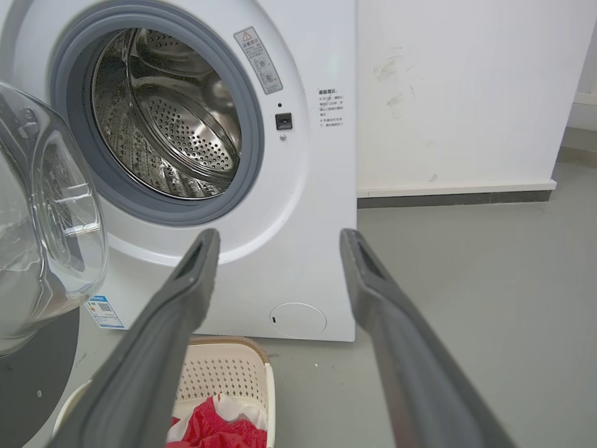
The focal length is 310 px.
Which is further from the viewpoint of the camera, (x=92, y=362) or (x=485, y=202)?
(x=485, y=202)

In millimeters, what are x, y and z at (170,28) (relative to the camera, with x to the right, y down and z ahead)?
(-160, -243, 367)

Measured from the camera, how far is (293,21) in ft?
1.130

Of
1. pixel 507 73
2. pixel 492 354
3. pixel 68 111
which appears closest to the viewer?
pixel 68 111

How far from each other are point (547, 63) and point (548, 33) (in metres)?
0.077

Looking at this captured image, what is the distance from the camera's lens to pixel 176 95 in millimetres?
776

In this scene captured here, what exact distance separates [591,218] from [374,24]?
0.854m

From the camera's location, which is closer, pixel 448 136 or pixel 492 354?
pixel 492 354

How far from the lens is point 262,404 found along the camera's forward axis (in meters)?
0.536

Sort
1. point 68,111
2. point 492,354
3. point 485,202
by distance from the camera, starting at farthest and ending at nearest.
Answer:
point 485,202
point 492,354
point 68,111

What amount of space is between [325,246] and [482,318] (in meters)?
0.440

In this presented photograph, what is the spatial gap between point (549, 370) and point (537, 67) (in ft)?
2.504

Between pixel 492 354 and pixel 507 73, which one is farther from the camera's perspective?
pixel 507 73

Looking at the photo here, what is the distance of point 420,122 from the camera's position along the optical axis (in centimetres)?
95.7

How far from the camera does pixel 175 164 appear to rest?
0.845m

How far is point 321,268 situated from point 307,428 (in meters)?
0.282

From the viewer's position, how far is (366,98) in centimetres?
92.9

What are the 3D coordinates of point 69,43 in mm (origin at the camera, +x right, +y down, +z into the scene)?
(-319, -251, 394)

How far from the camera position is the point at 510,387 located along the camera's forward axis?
0.571 meters

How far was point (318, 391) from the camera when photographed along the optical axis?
0.596 m

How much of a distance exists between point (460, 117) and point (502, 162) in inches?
8.27

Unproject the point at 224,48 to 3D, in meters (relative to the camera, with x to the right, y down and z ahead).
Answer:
(-0.096, -0.224, 0.383)

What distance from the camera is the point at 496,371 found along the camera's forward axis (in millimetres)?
599
